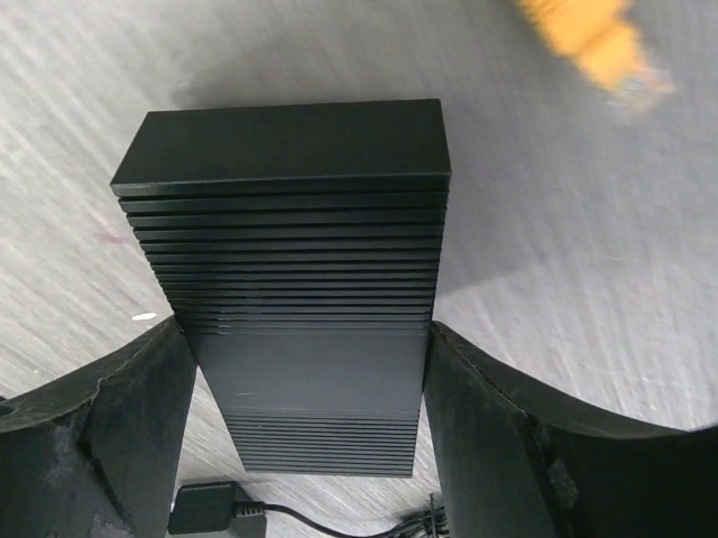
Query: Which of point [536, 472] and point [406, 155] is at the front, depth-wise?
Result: point [536, 472]
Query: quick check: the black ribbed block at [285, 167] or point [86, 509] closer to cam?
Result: point [86, 509]
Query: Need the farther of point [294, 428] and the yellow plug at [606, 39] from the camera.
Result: point [294, 428]
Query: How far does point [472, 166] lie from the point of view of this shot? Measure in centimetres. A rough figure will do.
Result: 13 cm
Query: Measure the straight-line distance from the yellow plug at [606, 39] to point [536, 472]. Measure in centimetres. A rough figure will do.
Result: 9 cm
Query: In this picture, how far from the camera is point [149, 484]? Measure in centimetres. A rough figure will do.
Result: 10 cm
